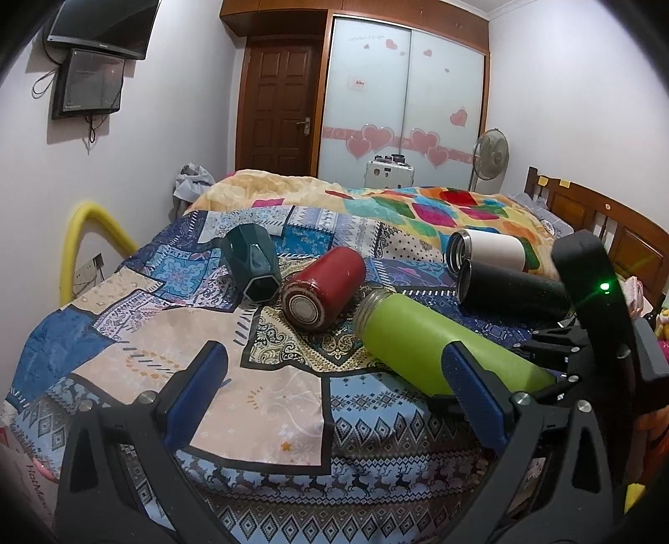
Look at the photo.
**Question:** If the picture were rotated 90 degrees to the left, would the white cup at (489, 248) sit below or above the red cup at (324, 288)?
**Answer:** Above.

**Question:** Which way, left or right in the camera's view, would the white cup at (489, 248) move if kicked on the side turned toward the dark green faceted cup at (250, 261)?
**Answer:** Right.

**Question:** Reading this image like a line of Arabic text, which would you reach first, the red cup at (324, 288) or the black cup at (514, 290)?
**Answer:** The black cup.

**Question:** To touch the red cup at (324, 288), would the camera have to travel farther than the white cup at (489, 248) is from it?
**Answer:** No.

